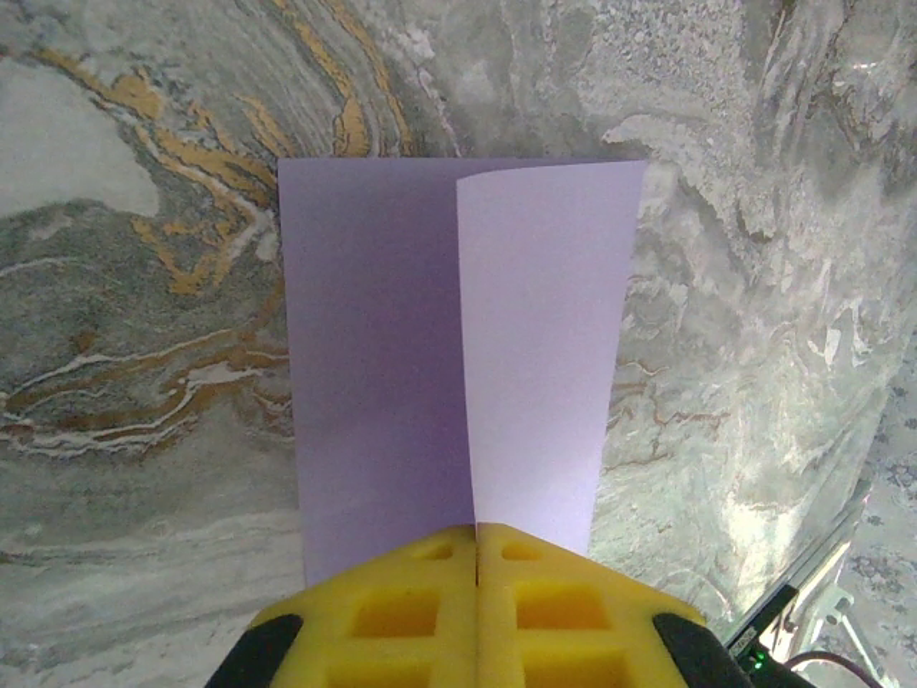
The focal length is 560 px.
From the hand's current position, the paper at 383,301 is to the left.
In the end effector frame, the vertical misalignment between the approach axis and the paper at 383,301 is 3 cm up.
In the pointing direction, the distance still to close between the jaws and the paper at 383,301 is 3 cm.
